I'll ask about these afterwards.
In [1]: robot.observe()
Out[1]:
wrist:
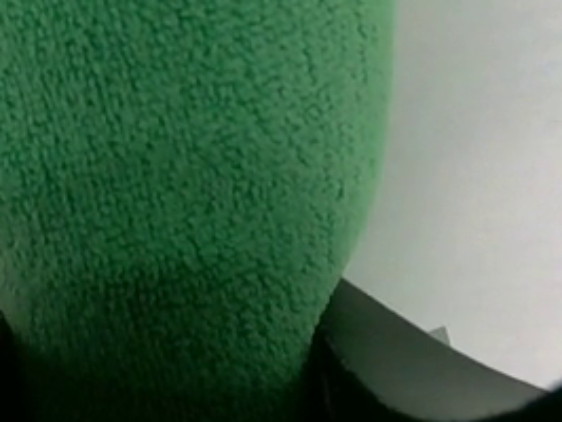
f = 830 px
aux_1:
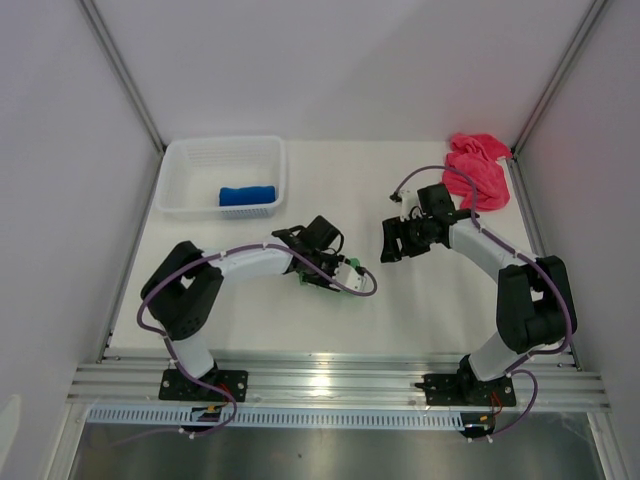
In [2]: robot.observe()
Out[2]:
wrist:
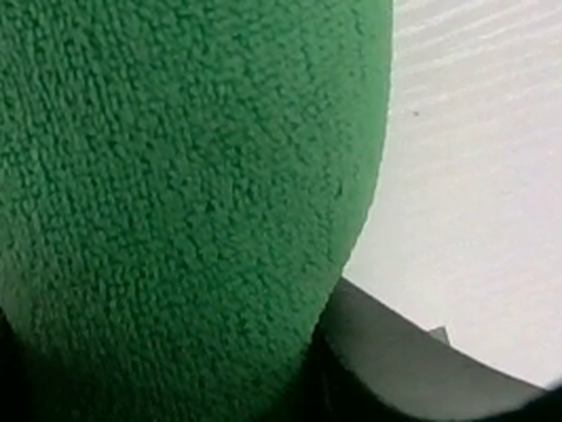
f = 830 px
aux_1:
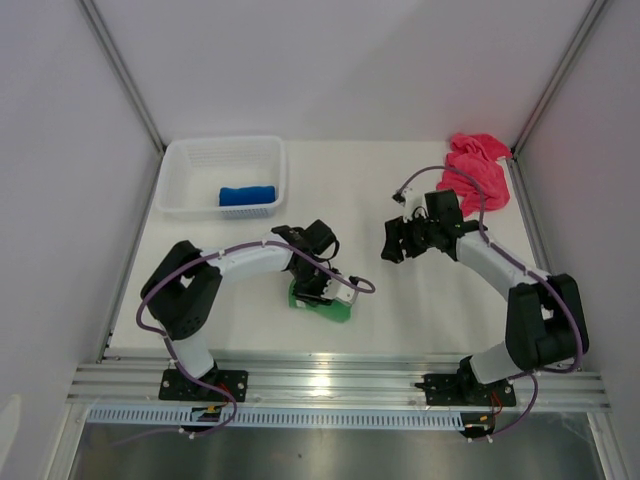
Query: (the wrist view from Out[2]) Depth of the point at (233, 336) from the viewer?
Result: 0.090 metres
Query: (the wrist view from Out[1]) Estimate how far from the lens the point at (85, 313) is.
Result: 0.086 metres
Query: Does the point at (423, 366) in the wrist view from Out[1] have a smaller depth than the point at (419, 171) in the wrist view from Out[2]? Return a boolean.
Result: True
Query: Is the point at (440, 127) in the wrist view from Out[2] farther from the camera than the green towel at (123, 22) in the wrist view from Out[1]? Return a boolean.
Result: True
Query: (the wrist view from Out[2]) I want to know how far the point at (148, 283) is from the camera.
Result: 0.086 metres
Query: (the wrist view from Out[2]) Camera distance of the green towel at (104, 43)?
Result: 0.076 metres
